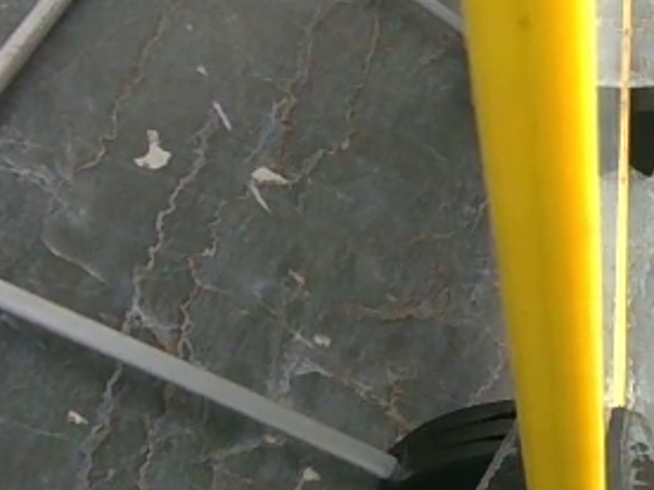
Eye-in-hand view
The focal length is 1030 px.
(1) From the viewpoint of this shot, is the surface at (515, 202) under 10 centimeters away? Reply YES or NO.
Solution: YES
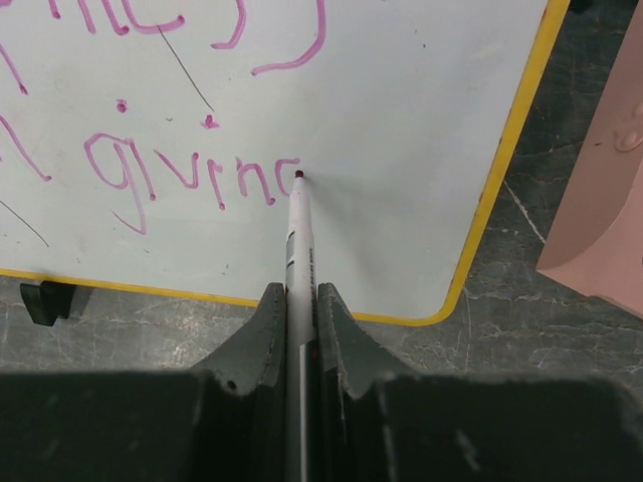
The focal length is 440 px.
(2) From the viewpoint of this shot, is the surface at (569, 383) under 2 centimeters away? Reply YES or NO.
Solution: NO
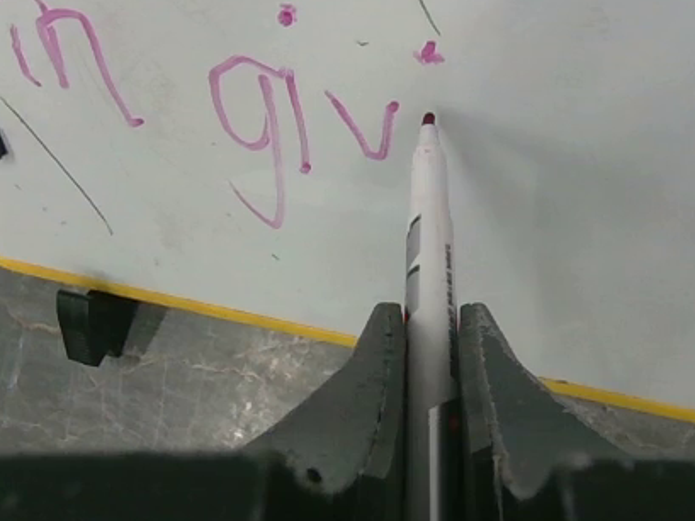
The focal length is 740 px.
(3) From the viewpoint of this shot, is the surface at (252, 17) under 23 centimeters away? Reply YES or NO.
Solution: YES
